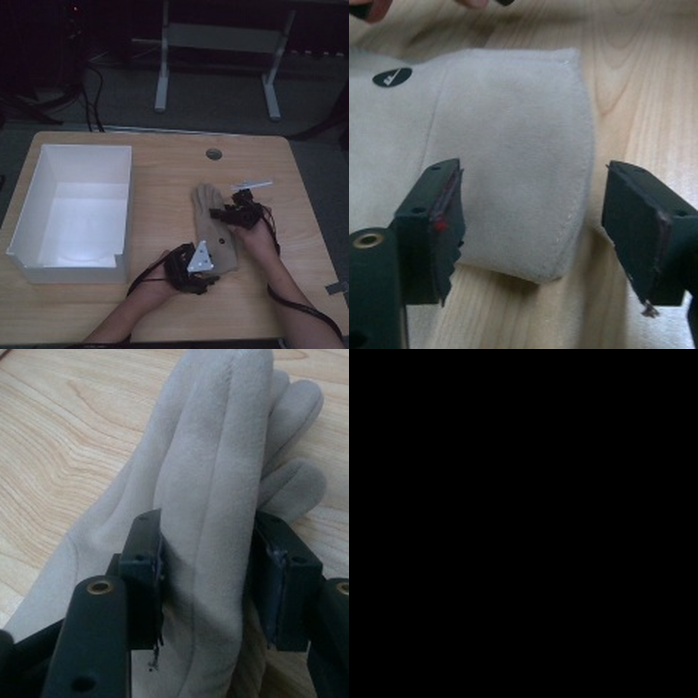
Give the depth of the small black oval badge seen at (x=392, y=77) relative to the camera. I need it in cm. Round it. Don't use digits. Answer: Twelve centimetres.
Give the depth of pixel (x=573, y=48) relative to the camera. I need it in cm. Round it. Don't use digits. Answer: Seventeen centimetres.
Give the depth of pixel (x=650, y=108) relative to the camera. I need it in cm. Round it. Don't use digits. Answer: Fourteen centimetres.
Give the depth of pixel (x=527, y=298) relative to the camera. I need it in cm. Round it. Don't use digits. Answer: Ten centimetres.
Give the depth of pixel (x=581, y=259) relative to the camera. I need it in cm. Round it. Don't use digits. Answer: Eleven centimetres.
